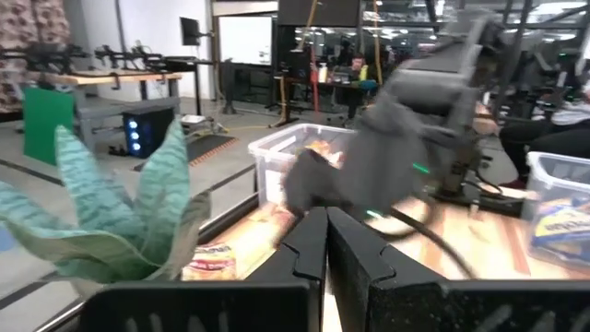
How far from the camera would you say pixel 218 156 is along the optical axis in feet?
12.448

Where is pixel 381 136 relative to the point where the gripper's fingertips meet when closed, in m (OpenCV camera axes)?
(0.055, -0.044, 0.125)

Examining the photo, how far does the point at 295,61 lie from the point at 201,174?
251.1cm

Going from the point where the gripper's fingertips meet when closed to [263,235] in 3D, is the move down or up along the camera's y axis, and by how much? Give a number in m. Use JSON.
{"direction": "down", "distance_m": 0.105}

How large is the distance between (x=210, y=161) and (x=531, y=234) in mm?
3410

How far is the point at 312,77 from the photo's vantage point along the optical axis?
4.657 meters

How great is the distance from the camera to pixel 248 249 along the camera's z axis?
0.513 m

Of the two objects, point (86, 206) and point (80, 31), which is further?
point (80, 31)

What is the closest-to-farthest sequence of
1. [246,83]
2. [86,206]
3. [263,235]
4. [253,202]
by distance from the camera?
[86,206]
[263,235]
[253,202]
[246,83]

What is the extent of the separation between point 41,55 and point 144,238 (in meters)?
4.089

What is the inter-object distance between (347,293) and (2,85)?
17.084 ft

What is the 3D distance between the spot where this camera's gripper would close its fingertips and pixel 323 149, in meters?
0.573

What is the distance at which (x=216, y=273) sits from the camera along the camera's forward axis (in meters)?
0.402

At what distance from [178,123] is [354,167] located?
19.2 centimetres

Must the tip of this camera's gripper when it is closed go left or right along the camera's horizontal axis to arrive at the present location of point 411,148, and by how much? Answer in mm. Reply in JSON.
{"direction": "right", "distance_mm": 76}

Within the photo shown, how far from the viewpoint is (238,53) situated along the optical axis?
450.3cm

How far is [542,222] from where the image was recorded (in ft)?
1.693

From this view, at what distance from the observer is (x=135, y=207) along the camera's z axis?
27.6cm

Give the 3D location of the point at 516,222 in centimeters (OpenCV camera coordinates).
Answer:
(48.7, 12.0, 65.8)

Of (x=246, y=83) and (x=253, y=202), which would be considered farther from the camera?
(x=246, y=83)

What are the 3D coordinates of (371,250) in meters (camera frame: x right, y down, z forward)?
(0.018, 0.019, 0.071)

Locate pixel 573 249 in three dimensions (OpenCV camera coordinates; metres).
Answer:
(0.468, 0.137, 0.501)

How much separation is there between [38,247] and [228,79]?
528.4cm

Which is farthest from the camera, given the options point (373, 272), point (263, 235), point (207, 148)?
point (207, 148)

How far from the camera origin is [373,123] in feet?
0.785

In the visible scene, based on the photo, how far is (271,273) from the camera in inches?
2.39
